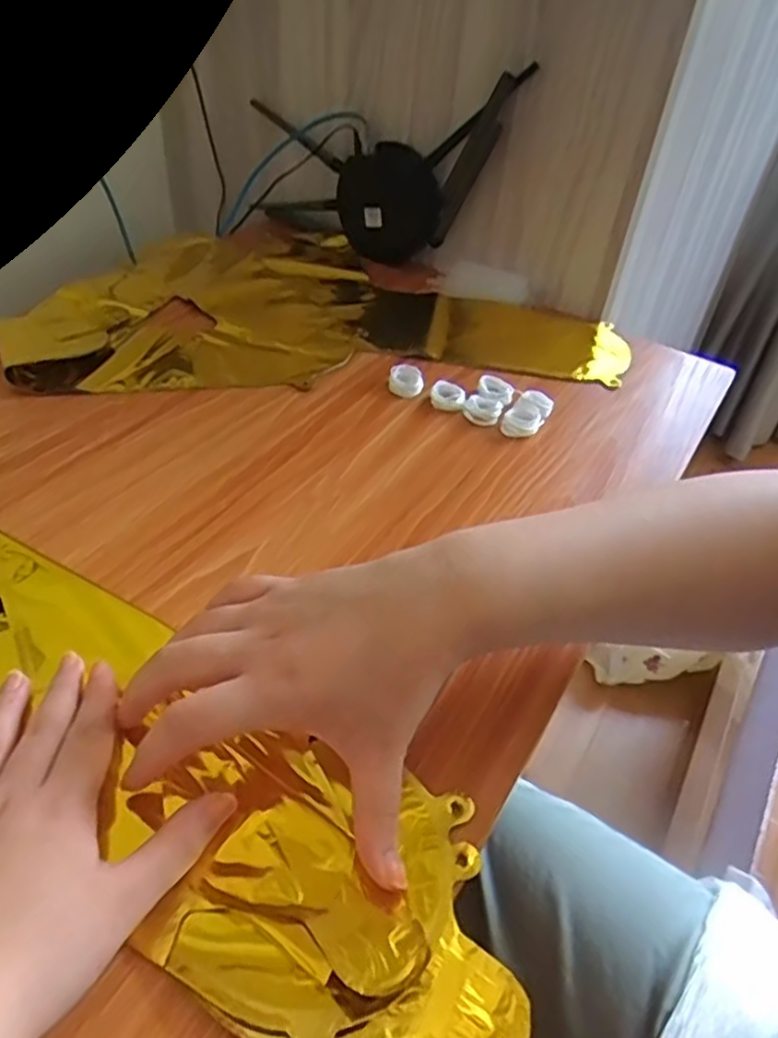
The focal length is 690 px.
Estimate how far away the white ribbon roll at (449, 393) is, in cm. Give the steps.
Opposite edges: (429, 395), (465, 395)
Real span ≈ 3.0 cm
Span in pixels = 465 - 429 = 36 px
Depth = focal length · real span / span in pixels = 690 · 3.0 / 36 = 57.5 cm
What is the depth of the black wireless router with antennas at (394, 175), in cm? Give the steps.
Opposite edges: (251, 106), (538, 67)
Real span ≈ 30.6 cm
Span in pixels = √((538 - 251)² + (106 - 67)²) = 290 px
Depth = focal length · real span / span in pixels = 690 · 30.6 / 290 = 72.8 cm
